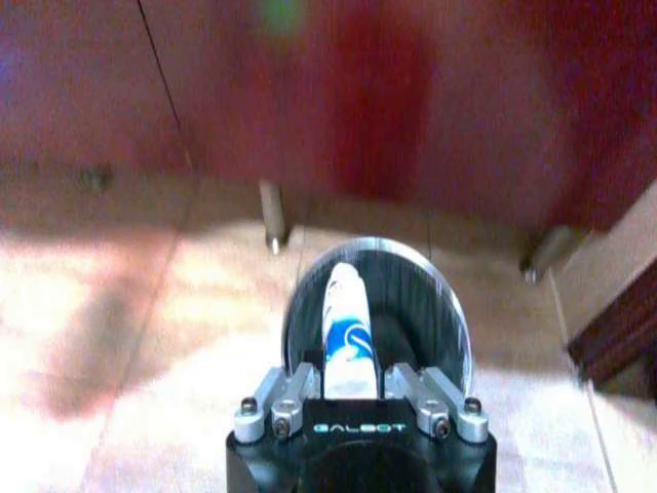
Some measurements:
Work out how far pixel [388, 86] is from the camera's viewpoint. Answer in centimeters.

~48.5 cm

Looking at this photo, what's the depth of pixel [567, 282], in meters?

~0.722 m

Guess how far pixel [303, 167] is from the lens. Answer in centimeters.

~59.6 cm

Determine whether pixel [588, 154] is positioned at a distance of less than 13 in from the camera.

no

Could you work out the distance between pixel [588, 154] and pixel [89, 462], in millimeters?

~903 mm

